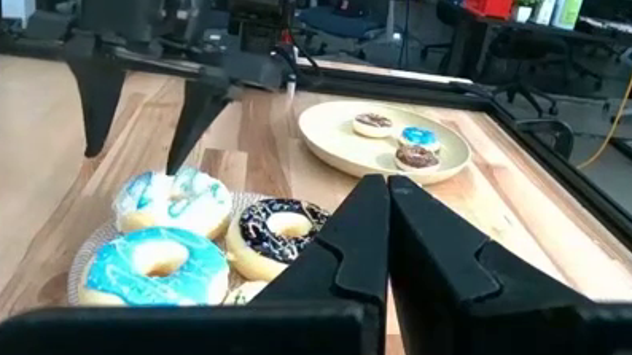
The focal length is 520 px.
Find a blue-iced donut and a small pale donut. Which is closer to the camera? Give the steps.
Blue-iced donut: at (416, 136), depth ≈ 62.5 cm
Small pale donut: at (182, 201), depth ≈ 37.1 cm
Comparison: 37.1 < 62.5
Closer: small pale donut
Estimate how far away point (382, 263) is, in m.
0.07
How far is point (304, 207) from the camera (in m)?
0.40
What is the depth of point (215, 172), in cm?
50.0
